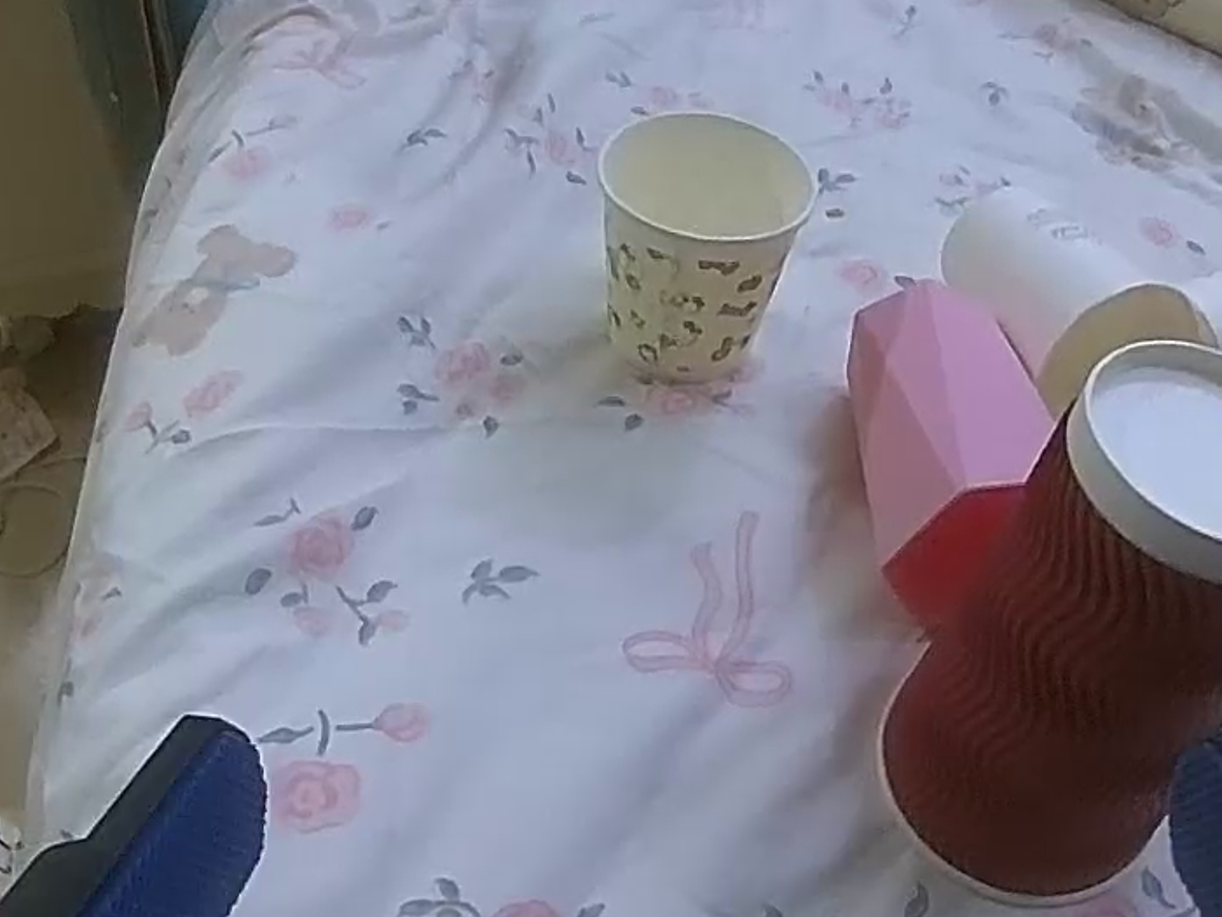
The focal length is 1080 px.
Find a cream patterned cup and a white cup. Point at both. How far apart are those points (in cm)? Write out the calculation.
Cream patterned cup: at (704, 243), depth ≈ 31.8 cm
White cup: at (1058, 301), depth ≈ 33.3 cm
Offset in the image plane ≈ 11.5 cm
Depth offset = 33.3 − 31.8 = 1.5 cm
Straight-line distance = √(offset in the image plane² + depth offset²) = √(11.5² + 1.5²) = 11.6 cm
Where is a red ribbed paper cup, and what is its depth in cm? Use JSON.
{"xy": [1076, 650], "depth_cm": 20.5}
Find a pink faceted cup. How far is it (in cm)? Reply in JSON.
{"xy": [936, 423], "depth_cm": 29.8}
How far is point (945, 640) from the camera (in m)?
0.25
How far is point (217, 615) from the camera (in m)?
0.27
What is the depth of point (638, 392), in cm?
36.5
